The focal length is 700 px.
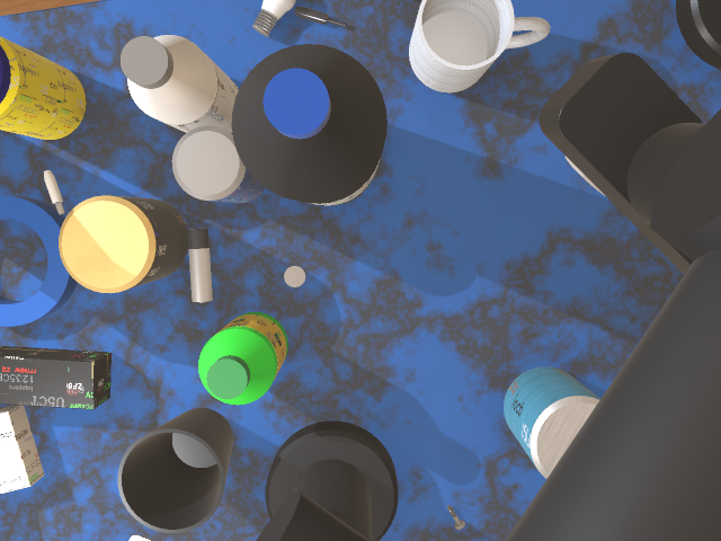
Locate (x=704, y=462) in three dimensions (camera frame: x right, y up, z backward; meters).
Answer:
(0.097, -0.054, -0.199)

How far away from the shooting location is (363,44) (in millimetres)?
620

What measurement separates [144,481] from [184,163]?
27.0 cm

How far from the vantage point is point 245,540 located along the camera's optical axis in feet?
2.159

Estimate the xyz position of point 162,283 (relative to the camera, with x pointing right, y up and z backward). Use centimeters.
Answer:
(-18.0, -1.2, -63.8)

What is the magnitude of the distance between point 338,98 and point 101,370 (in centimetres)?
38.9

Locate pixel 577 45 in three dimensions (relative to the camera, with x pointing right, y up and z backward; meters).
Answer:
(0.190, 0.197, -0.620)

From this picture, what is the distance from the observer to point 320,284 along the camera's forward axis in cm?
63.8

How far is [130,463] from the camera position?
559 mm

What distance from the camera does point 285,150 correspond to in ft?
1.164

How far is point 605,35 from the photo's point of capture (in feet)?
2.031

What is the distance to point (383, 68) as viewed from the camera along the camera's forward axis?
2.041ft

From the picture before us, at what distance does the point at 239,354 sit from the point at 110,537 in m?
0.270

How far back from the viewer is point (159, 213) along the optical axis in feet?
1.862

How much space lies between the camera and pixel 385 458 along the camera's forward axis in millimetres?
619

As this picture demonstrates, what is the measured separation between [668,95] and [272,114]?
22.2 centimetres

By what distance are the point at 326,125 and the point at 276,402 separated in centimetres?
36.9

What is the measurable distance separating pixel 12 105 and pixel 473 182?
376 millimetres
